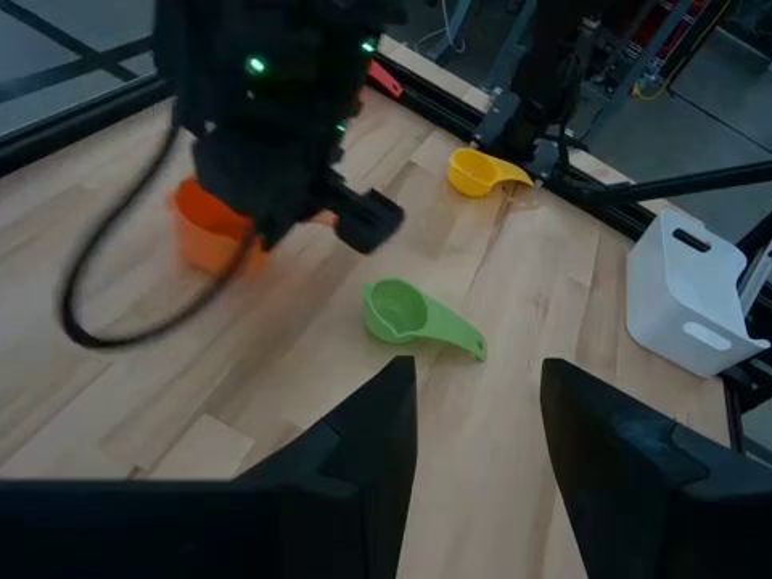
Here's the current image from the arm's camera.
Let's figure out how wide the white basket is. Report lengths in mm. A rough figure will do. Leave out the unit. Answer: 198
How far off is the white basket from whoever took this picture in mm? A rough figure will do. Leave out the unit. Answer: 556
